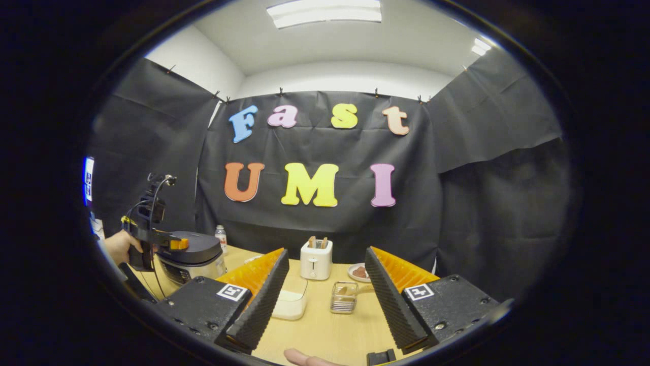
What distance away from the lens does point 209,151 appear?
105.3 cm

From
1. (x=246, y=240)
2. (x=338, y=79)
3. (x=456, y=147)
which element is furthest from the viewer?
(x=338, y=79)

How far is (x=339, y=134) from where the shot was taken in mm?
1141

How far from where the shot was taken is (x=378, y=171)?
1067mm

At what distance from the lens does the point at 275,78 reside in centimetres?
169.2

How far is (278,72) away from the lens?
1.722 m

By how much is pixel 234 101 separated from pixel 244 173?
0.851m

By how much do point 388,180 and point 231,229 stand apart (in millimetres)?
1170

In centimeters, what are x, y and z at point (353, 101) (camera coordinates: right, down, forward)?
(23.6, -80.8, 118.8)

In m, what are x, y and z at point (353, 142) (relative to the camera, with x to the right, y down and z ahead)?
(0.199, -0.358, 1.130)

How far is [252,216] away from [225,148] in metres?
0.655

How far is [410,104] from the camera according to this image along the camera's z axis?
1143 millimetres

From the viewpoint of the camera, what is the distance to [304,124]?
3.850 ft

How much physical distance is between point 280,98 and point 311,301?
1.596m

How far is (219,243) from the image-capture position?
1.512 feet

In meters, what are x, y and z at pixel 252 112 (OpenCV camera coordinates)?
(-0.634, -0.722, 1.176)

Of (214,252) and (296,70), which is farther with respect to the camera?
(296,70)

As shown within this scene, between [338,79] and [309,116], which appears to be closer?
[309,116]

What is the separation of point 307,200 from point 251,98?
118.6cm

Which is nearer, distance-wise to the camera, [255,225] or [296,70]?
[255,225]

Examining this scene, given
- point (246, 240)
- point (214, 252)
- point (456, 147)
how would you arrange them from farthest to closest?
point (246, 240)
point (456, 147)
point (214, 252)

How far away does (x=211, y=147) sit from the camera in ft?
3.488

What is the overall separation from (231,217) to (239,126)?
83.0 centimetres
